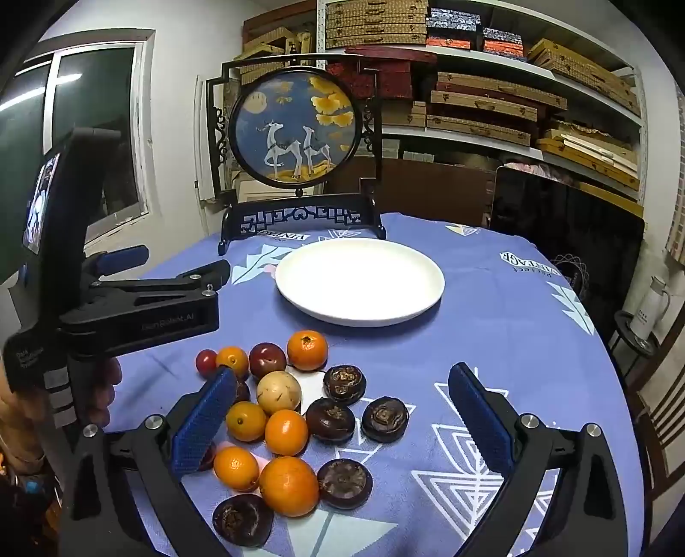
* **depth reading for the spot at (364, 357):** 28.9 centimetres
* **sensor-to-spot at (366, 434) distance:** 20.7 centimetres
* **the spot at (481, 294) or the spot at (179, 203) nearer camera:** the spot at (481, 294)
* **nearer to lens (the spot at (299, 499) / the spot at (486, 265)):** the spot at (299, 499)
